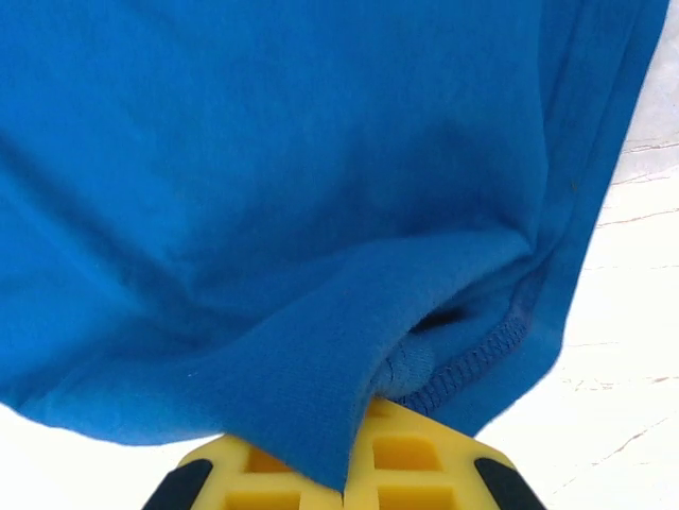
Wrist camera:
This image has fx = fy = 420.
pixel <223, 322> depth (from camera): 0.184 m
distance between pixel <469, 85> and pixel <167, 61>: 0.126 m
nearest pick (pixel <567, 101>, pixel <167, 61>): Pixel <567, 101>
pixel <617, 468> distance to camera: 0.171 m
depth to pixel <544, 241>: 0.158 m
